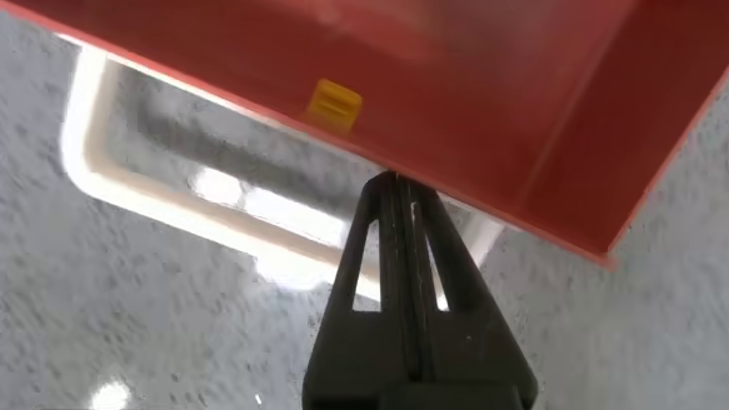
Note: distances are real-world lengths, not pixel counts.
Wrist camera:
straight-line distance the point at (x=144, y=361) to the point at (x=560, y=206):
21.0 cm.
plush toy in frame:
No.
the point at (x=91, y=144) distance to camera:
16.1 cm.
